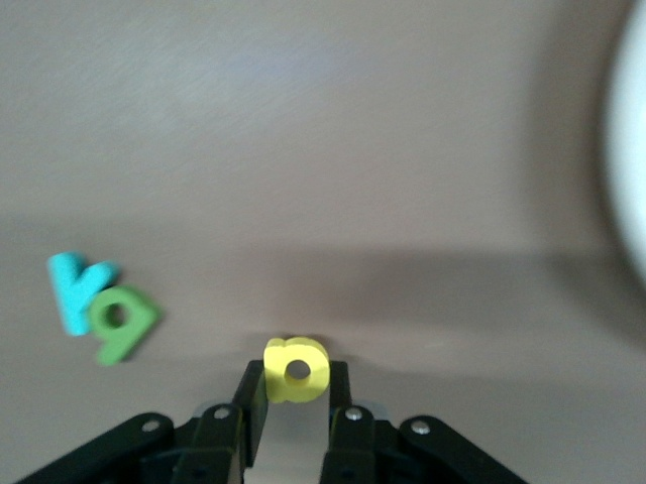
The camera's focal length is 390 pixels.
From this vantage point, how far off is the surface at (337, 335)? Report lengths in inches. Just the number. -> 6.6
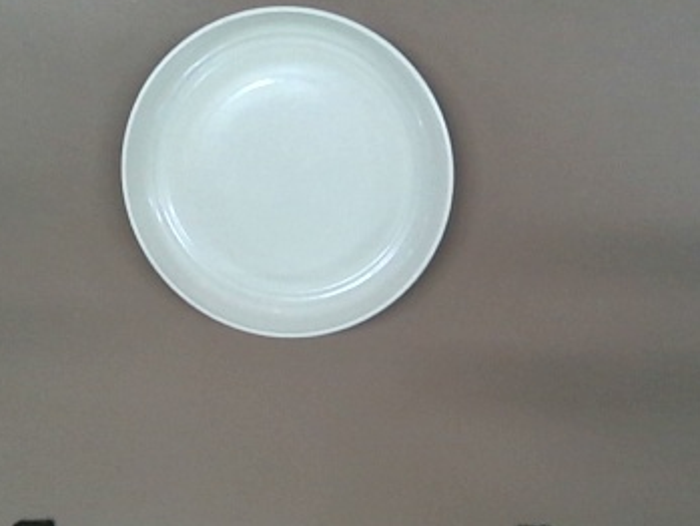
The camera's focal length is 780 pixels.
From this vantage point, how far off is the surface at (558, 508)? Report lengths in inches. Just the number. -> 21.2
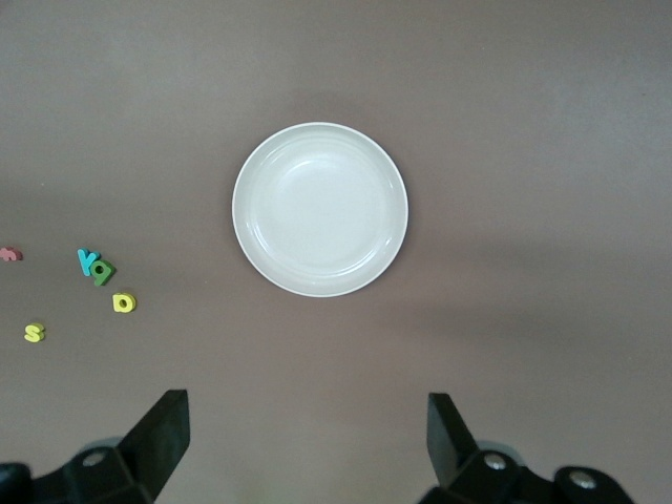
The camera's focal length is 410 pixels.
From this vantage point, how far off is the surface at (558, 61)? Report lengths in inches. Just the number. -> 16.8
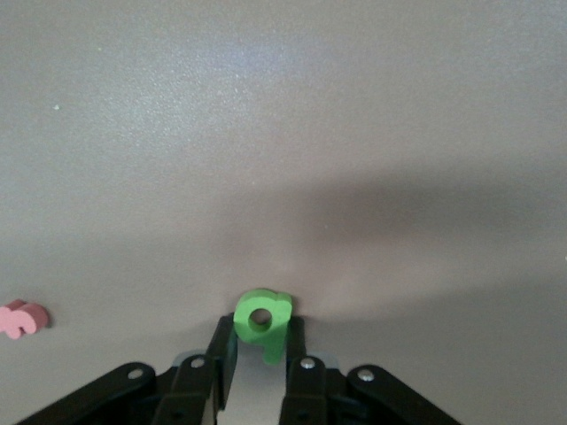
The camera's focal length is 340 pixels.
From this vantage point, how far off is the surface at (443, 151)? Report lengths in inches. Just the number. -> 5.4
